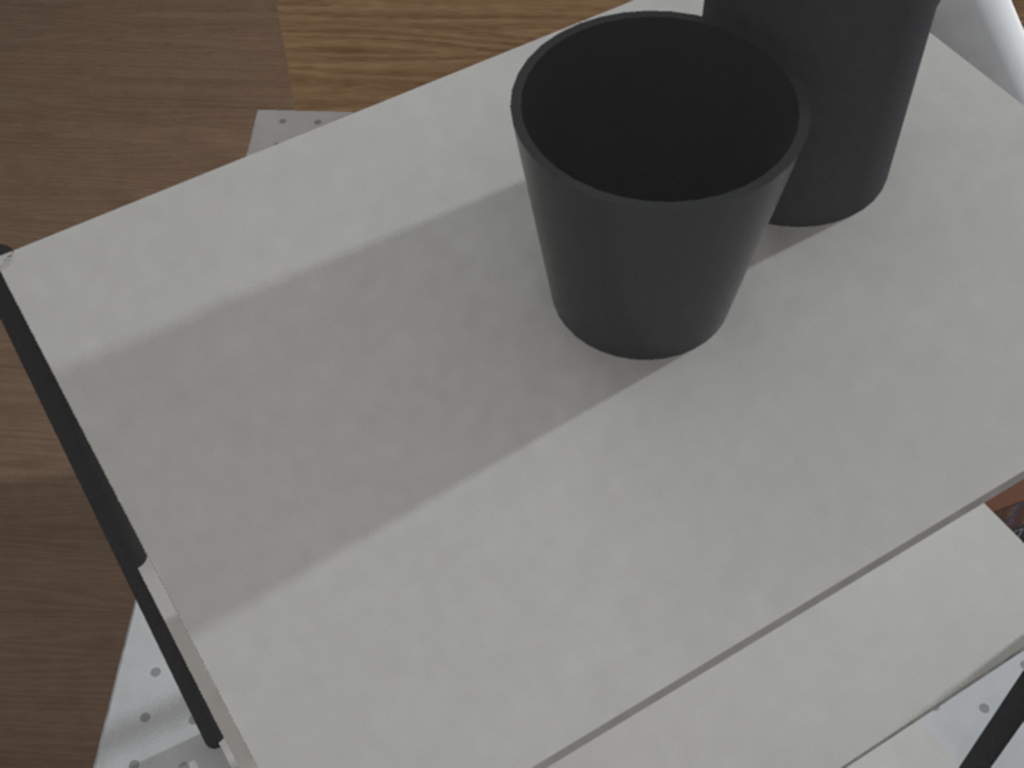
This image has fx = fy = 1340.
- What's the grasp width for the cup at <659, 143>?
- 8 cm
